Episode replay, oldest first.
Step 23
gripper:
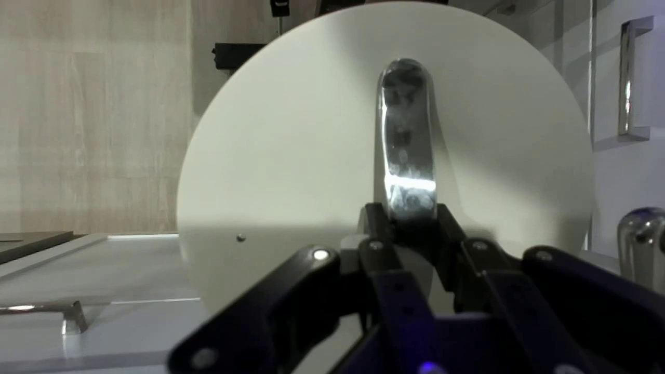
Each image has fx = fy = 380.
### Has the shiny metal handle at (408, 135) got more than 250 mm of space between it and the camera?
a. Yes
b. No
b

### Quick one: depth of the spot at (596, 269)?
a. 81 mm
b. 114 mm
b

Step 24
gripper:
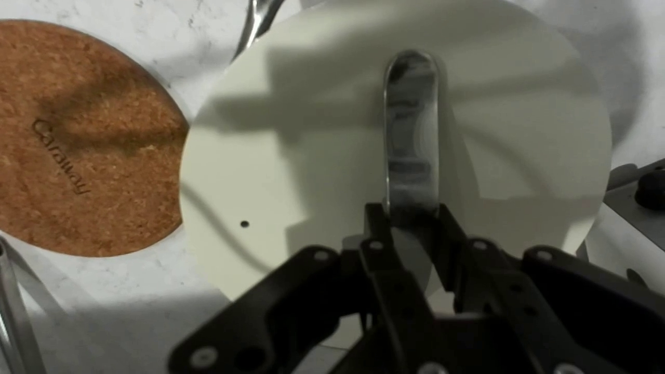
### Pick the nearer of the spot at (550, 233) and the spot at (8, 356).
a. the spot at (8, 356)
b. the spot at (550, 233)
b

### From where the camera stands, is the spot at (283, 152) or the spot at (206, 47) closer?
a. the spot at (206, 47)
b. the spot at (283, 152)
b

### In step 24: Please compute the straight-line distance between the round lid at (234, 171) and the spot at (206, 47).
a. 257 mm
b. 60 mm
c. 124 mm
c

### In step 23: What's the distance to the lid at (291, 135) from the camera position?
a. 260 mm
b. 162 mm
b

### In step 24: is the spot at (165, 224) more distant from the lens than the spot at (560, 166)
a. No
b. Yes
b

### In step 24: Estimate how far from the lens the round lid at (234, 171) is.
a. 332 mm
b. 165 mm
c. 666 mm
b

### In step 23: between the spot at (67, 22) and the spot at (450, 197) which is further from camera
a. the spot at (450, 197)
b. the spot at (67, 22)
b

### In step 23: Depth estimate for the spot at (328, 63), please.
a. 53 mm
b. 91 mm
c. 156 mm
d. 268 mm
c

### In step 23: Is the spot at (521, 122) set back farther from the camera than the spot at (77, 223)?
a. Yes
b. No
b

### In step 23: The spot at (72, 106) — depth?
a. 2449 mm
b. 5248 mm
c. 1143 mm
c

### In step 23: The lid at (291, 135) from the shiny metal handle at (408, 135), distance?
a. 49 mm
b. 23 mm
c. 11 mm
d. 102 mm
a

